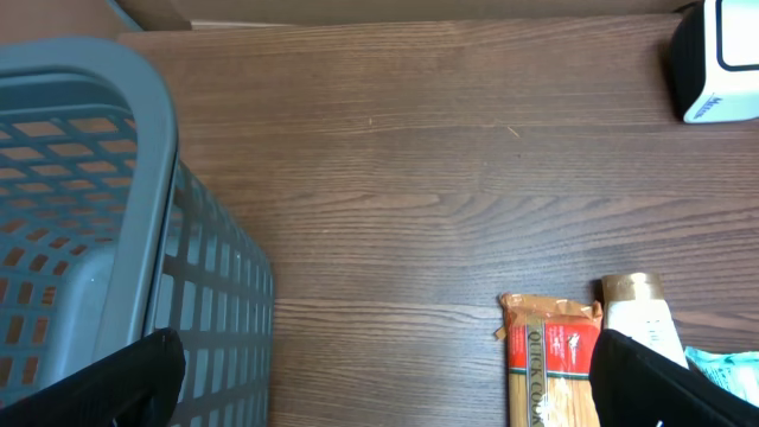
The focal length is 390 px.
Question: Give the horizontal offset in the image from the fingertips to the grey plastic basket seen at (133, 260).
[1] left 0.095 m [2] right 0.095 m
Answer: 1

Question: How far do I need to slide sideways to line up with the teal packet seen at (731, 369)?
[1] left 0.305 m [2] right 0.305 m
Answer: 2

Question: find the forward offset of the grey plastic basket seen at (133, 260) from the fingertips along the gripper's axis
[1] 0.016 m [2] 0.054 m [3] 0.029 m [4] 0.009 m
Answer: 2

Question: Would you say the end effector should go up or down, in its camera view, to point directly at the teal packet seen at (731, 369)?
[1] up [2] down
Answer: 2

